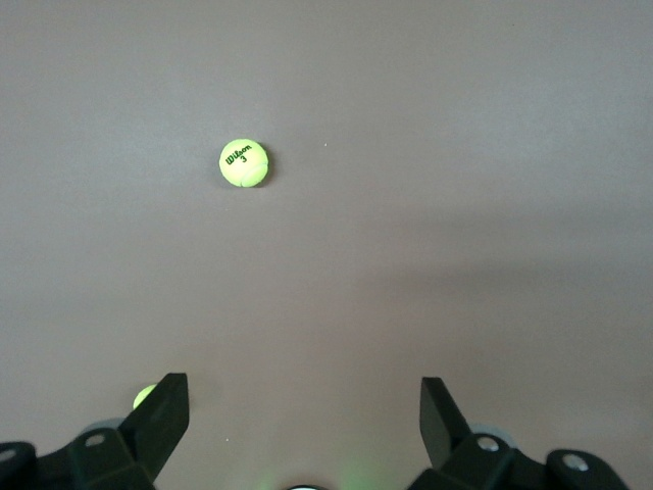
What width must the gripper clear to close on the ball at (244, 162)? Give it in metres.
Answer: 0.070 metres
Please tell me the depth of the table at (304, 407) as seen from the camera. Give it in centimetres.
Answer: 68.2 centimetres
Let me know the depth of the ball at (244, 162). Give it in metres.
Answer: 0.550 metres
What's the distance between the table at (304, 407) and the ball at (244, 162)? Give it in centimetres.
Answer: 42.3 centimetres
